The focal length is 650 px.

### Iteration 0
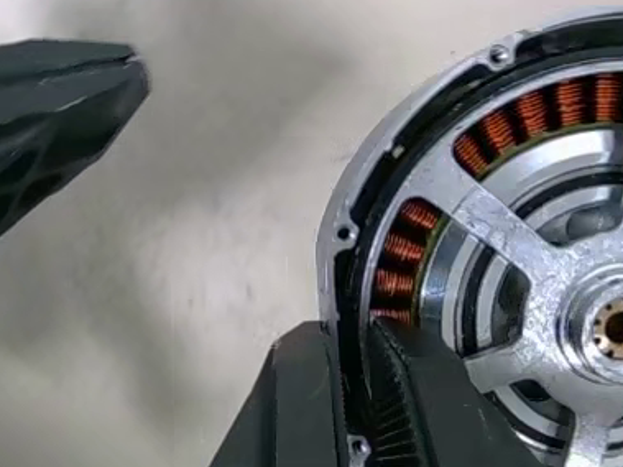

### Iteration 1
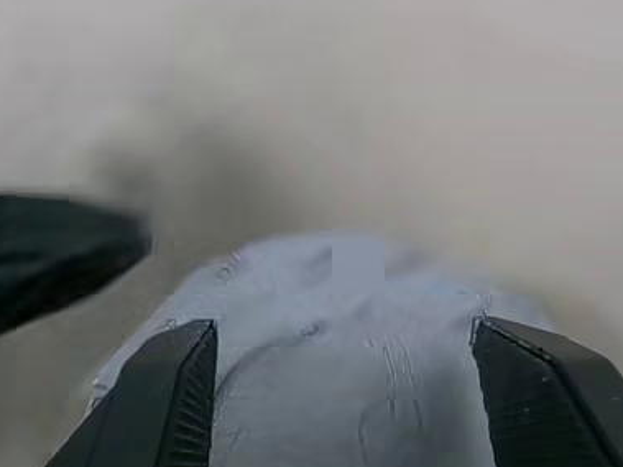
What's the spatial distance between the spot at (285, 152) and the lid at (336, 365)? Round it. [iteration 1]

about 11 cm

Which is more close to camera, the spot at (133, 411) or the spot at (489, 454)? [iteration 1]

the spot at (133, 411)

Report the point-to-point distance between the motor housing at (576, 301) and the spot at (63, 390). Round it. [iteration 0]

about 15 cm

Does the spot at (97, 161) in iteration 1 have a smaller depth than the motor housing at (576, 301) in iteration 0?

no

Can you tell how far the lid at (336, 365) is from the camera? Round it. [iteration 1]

about 10 cm

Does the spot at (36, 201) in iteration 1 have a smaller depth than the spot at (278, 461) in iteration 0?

no

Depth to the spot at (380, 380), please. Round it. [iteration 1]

about 10 cm

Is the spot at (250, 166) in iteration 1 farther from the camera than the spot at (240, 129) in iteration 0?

yes

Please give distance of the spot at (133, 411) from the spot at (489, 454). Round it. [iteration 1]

about 6 cm

